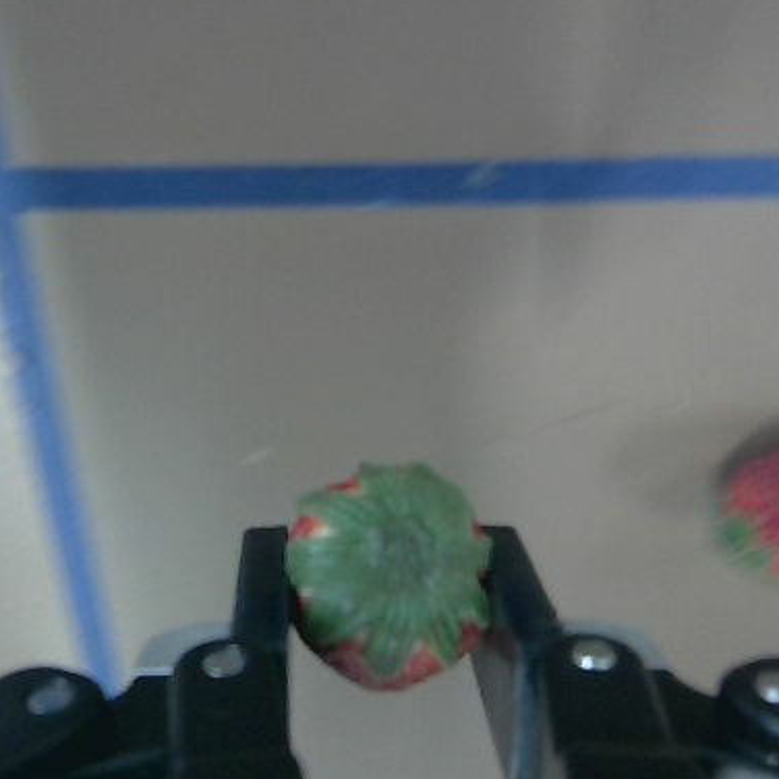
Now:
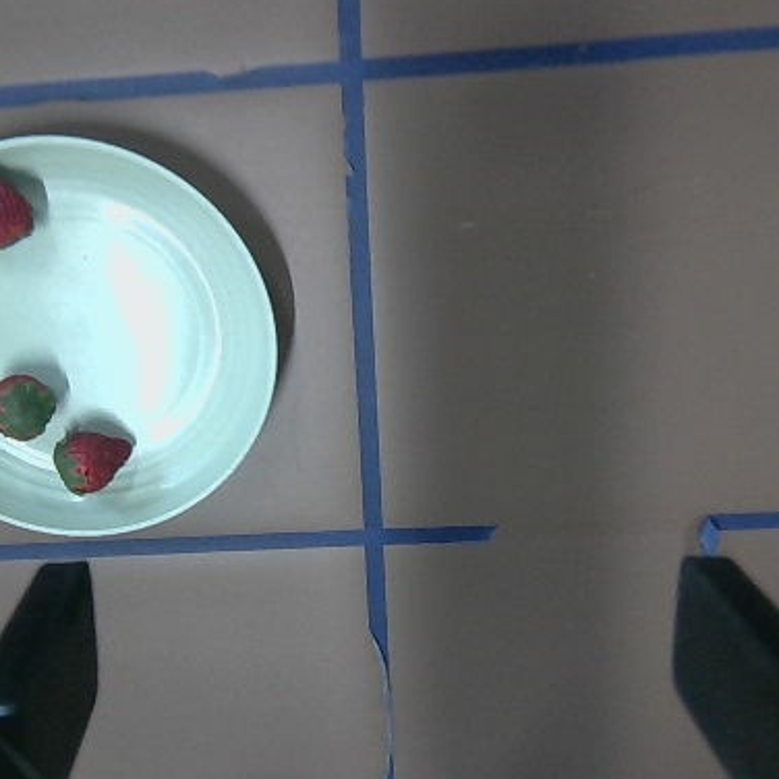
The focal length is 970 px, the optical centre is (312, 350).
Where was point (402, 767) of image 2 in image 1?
out of view
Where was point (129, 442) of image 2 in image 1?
out of view
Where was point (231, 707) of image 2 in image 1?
out of view
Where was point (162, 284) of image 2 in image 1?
out of view
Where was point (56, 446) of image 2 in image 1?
out of view
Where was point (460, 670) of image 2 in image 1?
out of view
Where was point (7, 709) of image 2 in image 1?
on the gripper
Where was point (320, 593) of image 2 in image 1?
out of view
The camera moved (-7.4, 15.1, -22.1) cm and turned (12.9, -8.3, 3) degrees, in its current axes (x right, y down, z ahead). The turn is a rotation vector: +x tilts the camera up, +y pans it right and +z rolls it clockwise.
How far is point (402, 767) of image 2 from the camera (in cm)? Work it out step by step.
Match in image 1: out of view, so can't triangulate
Estimated depth ≈ 55.3 cm
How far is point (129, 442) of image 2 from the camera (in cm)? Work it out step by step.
Match in image 1: out of view, so can't triangulate
Estimated depth ≈ 48.4 cm
